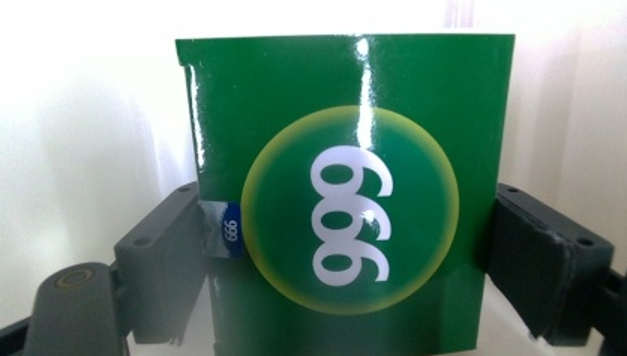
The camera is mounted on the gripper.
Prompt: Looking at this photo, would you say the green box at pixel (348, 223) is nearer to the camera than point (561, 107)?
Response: Yes

